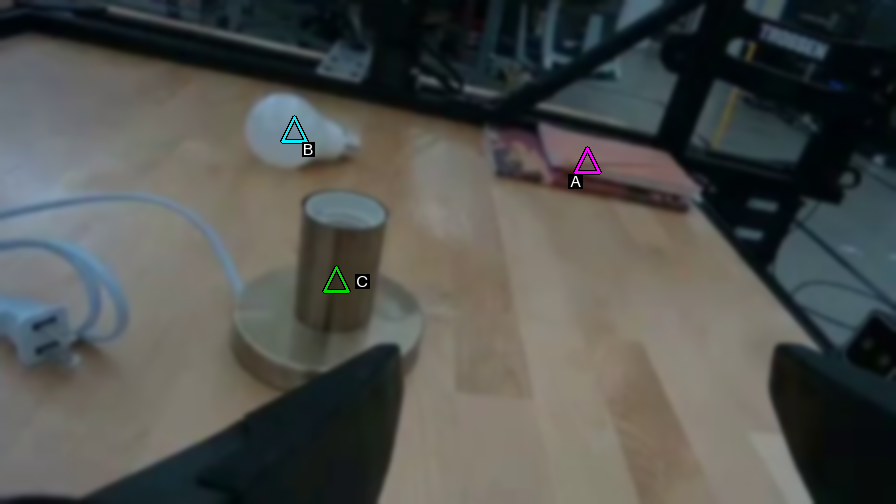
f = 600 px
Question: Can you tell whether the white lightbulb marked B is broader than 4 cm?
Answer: Yes

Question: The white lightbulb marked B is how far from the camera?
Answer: About 47.3 cm

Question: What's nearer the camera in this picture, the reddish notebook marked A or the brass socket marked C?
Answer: The brass socket

